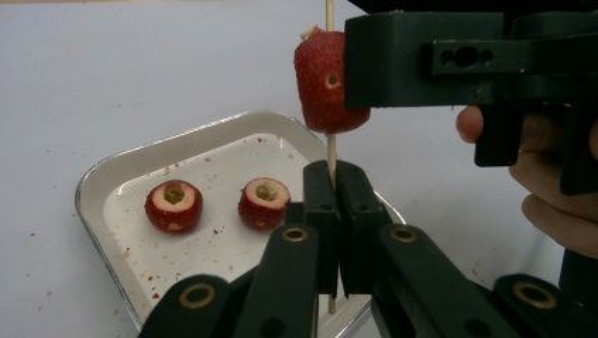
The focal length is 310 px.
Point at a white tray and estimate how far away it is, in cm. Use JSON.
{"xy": [258, 144], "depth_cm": 23.2}
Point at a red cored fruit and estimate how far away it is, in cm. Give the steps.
Position in the image: (175, 199)
Edge pixels: (144, 207), (202, 207)
Size in the image = 202 - 144 = 58 px
Actual size ~ 2.9 cm
Distance from the camera = focal length * actual size / size in the image = 310 * 2.9 / 58 = 15.5 cm
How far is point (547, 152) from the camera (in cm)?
12.4
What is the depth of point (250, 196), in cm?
17.1
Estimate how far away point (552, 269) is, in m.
0.22
